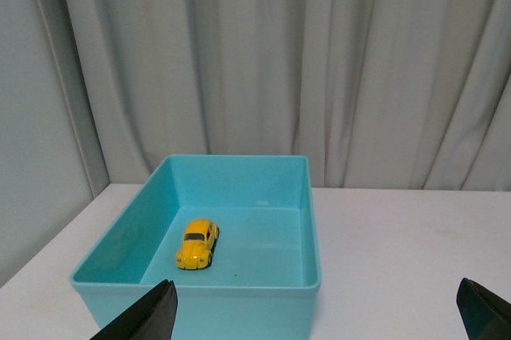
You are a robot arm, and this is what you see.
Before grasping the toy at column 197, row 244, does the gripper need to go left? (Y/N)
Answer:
Y.
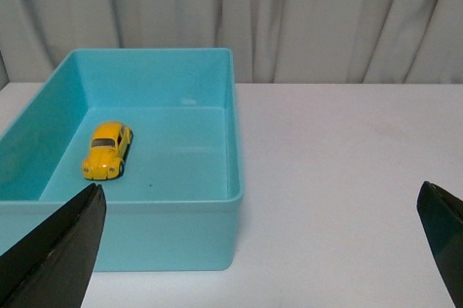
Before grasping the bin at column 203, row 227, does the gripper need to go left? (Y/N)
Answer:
Y.
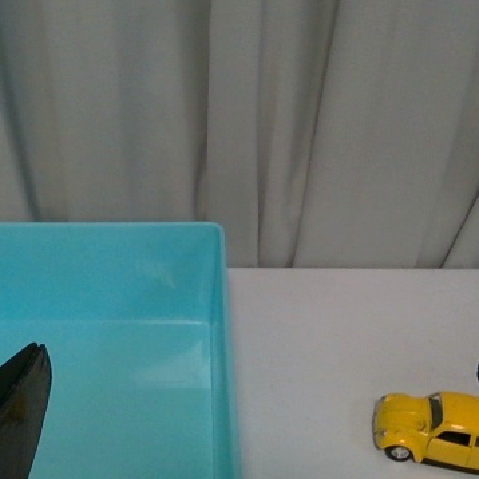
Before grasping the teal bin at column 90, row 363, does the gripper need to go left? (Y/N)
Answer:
Y.
